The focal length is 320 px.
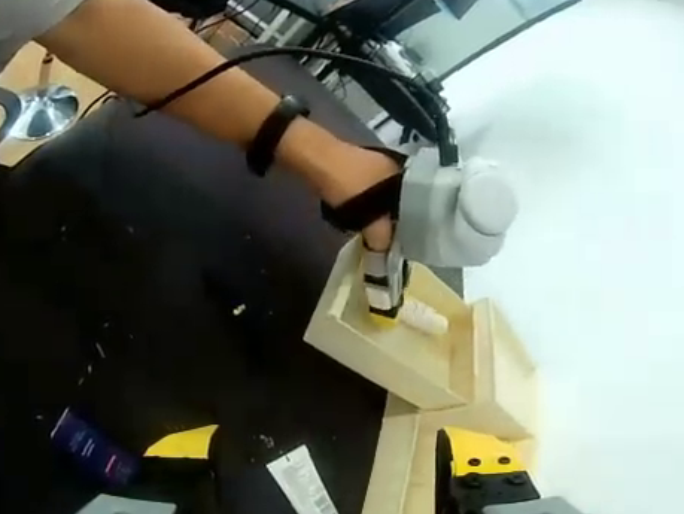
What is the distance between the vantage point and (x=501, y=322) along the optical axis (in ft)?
1.144

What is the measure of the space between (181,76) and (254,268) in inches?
7.72

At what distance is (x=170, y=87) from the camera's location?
0.563 ft

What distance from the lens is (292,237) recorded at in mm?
367

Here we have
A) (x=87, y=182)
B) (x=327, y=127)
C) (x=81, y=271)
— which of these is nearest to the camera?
(x=81, y=271)

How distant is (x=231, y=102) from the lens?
0.183 metres

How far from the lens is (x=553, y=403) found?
0.360m

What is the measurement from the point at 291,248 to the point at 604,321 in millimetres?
492

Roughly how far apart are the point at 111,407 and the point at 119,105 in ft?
1.021

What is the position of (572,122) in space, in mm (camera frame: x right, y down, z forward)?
(698, -427, 707)

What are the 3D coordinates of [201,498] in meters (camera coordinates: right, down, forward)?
(-0.035, 0.059, 0.056)

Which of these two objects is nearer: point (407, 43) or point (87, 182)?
point (87, 182)

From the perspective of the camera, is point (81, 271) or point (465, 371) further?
point (465, 371)

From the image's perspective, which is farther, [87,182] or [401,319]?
[401,319]

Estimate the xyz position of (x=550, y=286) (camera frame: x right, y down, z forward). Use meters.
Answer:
(0.394, 0.047, 0.501)

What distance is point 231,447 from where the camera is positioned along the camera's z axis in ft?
0.689

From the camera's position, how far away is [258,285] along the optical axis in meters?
0.304

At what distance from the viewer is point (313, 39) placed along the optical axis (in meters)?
0.733

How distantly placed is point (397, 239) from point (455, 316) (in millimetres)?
201

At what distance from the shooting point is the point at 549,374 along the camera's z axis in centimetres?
39.8

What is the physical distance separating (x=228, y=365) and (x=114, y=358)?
99 mm

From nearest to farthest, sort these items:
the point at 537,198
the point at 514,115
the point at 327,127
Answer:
the point at 327,127 < the point at 537,198 < the point at 514,115

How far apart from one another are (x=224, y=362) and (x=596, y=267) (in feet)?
1.966
